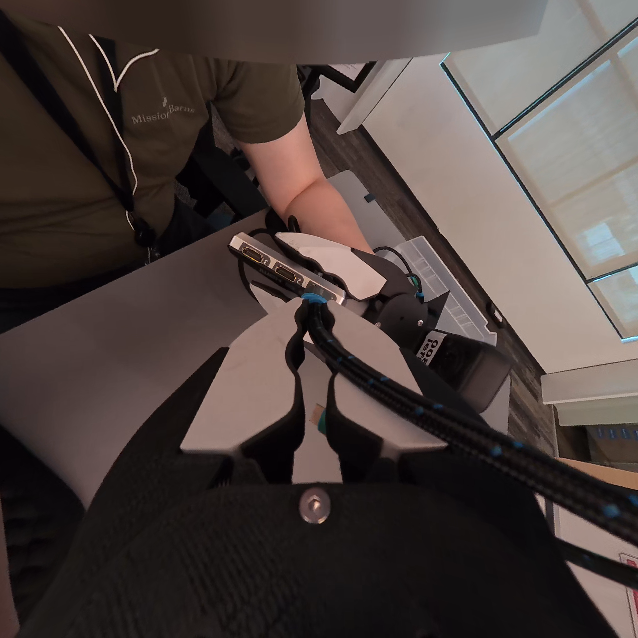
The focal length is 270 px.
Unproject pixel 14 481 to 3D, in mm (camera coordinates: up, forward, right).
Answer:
(-120, 197, -224)

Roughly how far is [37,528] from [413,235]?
265.9 cm

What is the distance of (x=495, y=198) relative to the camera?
7.787 feet

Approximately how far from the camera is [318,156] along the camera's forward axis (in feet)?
6.564

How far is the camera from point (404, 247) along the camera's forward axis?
0.587 metres

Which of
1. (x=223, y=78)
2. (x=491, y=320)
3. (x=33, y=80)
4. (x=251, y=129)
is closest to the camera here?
(x=33, y=80)

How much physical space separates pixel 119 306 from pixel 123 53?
0.230 metres

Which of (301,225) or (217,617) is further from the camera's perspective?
(301,225)

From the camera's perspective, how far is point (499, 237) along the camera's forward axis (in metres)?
2.525

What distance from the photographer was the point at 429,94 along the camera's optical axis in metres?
2.184

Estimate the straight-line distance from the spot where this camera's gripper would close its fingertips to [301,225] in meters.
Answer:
0.296

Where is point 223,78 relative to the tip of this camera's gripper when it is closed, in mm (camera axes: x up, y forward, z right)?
(259, 152, -105)

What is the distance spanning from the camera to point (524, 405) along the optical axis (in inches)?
100.22

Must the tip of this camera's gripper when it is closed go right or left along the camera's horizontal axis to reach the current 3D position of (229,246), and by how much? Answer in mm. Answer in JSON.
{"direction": "left", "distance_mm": 61}

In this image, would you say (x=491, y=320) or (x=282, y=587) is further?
(x=491, y=320)

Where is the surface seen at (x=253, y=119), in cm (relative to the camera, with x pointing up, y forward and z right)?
(24.9, 33.4, -8.2)

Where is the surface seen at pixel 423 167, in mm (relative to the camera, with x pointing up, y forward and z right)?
(1409, 2491, 970)

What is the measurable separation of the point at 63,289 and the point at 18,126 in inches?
8.15

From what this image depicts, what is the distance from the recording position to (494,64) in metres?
1.969

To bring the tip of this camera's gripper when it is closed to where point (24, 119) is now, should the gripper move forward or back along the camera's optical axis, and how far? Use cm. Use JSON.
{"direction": "forward", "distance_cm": 6.7}

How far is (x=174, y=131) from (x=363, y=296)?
0.312 meters

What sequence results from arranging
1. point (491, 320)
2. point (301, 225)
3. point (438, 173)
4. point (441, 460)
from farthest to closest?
1. point (491, 320)
2. point (438, 173)
3. point (301, 225)
4. point (441, 460)

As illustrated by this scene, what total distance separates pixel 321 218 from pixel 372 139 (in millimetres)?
2715

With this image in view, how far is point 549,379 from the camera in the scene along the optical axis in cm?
296.8

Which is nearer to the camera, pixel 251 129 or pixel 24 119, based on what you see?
pixel 24 119

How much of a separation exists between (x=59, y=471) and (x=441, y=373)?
318mm

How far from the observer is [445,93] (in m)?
2.136
